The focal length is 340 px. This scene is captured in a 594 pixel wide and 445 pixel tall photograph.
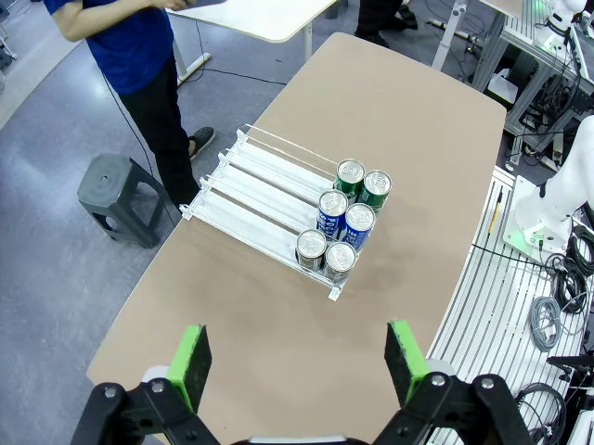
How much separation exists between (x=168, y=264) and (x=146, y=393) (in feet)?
2.100

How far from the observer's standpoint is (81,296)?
151.7cm

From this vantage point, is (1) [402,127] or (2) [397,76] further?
(2) [397,76]

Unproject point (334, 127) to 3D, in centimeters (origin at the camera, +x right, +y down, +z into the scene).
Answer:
(9.0, -24.2, 80.0)

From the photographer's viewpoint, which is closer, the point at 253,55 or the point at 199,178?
the point at 199,178

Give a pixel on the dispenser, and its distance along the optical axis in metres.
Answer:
(260, 198), 0.726 metres

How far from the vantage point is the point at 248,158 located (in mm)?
764

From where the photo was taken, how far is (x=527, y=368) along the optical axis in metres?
0.690

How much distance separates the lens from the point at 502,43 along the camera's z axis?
1.292m

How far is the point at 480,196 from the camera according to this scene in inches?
28.74

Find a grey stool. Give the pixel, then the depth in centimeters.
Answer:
(115, 196), 127.2 centimeters

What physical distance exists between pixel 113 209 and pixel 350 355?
1175 mm

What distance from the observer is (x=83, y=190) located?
128.8cm

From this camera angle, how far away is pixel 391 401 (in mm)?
573

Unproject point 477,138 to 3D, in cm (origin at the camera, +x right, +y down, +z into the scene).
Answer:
(48.5, -23.4, 79.4)

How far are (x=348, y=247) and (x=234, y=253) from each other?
0.831ft

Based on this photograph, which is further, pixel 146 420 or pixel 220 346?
pixel 220 346

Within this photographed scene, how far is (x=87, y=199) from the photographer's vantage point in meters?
1.271

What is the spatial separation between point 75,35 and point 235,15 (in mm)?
573
